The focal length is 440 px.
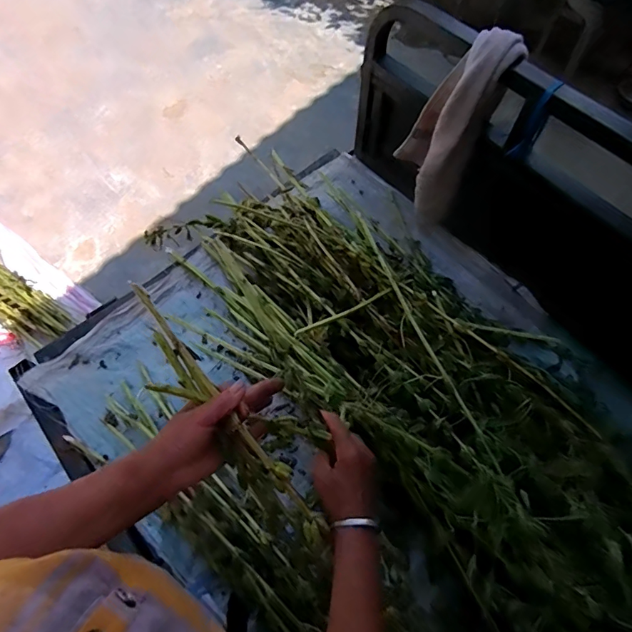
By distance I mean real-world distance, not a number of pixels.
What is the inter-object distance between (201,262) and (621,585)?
948mm

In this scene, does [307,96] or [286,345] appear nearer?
[286,345]

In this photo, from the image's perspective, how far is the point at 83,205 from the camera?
1801 millimetres

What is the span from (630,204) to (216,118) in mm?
1864

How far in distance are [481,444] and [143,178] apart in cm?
172.0

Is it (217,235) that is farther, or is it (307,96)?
(307,96)

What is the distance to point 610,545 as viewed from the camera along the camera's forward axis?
66.3cm

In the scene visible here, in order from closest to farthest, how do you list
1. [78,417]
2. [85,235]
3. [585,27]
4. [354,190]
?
[78,417], [354,190], [85,235], [585,27]

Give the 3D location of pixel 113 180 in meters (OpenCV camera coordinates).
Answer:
(-0.850, -0.569, 1.846)

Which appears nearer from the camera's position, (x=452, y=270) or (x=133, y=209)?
(x=452, y=270)

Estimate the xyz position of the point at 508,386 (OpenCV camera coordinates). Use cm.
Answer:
(33.1, 12.2, 75.5)

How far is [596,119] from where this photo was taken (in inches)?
27.76

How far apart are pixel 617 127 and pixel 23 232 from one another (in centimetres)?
193.8

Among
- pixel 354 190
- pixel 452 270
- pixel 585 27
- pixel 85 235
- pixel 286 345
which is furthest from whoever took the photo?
pixel 585 27

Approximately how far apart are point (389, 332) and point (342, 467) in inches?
14.07

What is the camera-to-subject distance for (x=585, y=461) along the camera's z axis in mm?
697

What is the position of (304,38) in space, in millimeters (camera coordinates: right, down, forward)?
(-65, -1523, 2423)

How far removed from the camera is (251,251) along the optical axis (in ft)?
3.33

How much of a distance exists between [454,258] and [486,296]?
115 millimetres

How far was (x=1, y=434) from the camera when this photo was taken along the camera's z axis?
1322 mm

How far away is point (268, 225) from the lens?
99.3 cm

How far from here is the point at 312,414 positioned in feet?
1.73

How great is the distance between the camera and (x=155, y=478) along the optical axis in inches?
15.63
